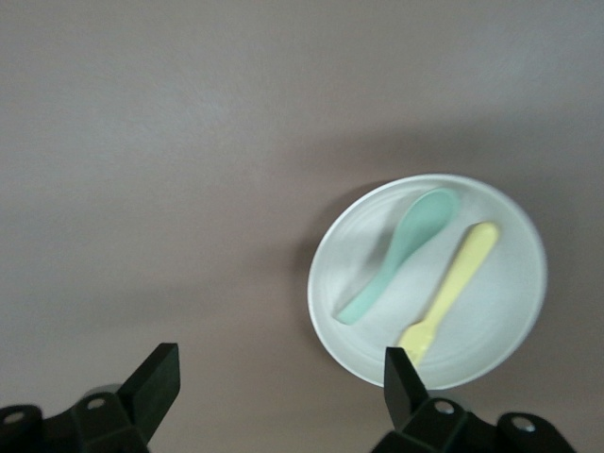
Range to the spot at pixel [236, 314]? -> About 345 mm.
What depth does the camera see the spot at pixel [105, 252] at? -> About 329 mm.
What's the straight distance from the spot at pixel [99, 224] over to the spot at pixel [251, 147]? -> About 153 mm.
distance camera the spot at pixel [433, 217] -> About 306 mm.
